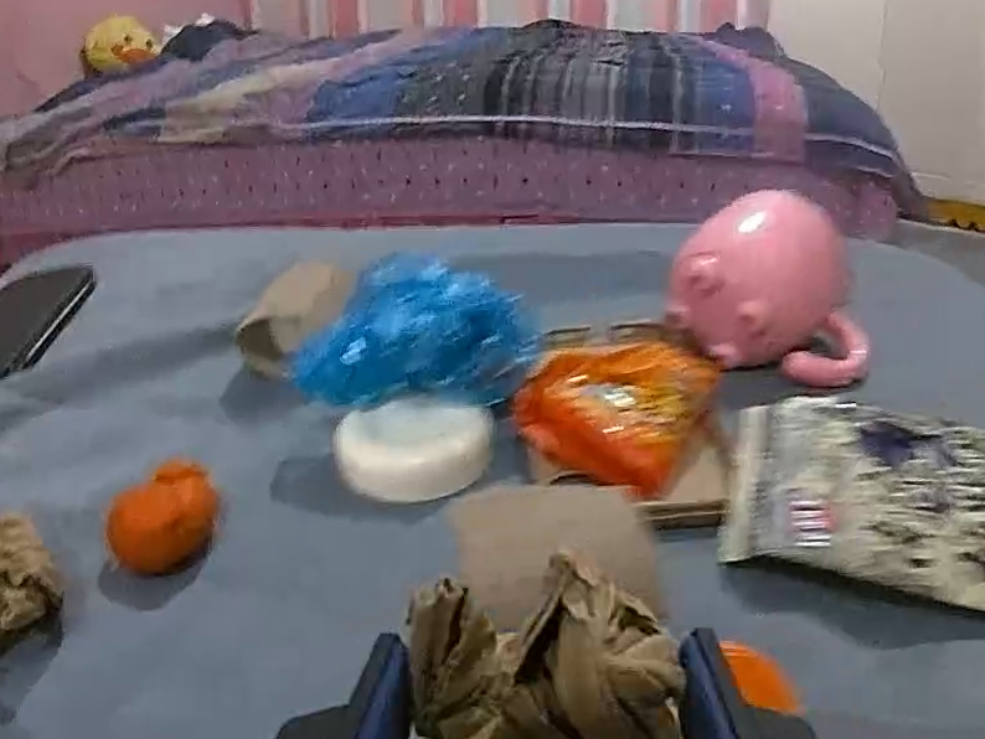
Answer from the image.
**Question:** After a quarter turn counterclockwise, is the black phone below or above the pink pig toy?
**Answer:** below

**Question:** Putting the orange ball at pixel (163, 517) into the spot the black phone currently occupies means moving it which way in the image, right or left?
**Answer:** left

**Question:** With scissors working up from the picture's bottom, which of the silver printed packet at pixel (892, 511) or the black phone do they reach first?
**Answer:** the silver printed packet

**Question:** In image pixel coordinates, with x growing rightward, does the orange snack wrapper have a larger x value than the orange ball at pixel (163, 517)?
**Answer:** yes

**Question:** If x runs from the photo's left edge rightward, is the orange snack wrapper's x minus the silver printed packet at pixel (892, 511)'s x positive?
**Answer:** no

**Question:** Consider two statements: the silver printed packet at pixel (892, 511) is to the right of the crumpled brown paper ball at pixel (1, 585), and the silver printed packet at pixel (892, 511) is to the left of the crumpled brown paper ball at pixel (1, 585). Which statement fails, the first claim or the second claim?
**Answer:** the second claim

